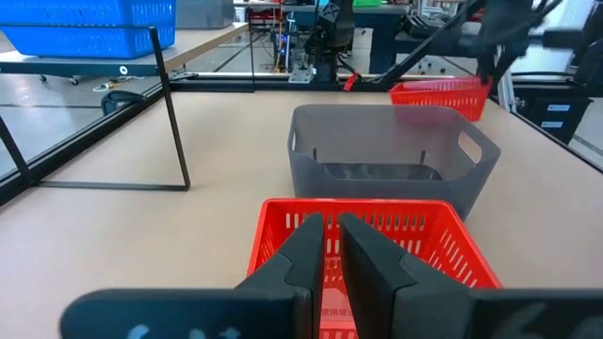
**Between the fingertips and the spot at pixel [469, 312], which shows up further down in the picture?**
the spot at pixel [469, 312]

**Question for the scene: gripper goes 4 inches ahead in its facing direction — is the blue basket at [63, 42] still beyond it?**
yes

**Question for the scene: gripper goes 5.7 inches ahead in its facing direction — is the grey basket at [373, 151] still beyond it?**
yes

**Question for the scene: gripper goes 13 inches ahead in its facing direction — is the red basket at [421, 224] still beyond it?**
no

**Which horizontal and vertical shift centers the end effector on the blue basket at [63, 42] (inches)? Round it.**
11 inches to the left and 3 inches up

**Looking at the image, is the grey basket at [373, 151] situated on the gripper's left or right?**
right

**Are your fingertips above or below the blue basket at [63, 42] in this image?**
below

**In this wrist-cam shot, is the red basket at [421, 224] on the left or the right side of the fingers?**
right

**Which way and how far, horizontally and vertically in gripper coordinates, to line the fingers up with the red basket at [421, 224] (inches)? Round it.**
3 inches to the right and 3 inches down

